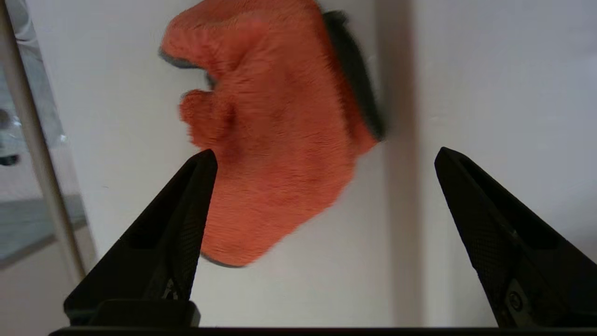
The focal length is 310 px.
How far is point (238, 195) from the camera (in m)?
0.17
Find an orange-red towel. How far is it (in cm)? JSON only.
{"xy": [276, 120], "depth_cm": 14.3}
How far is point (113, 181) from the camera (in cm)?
22.3
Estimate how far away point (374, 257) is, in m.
0.22
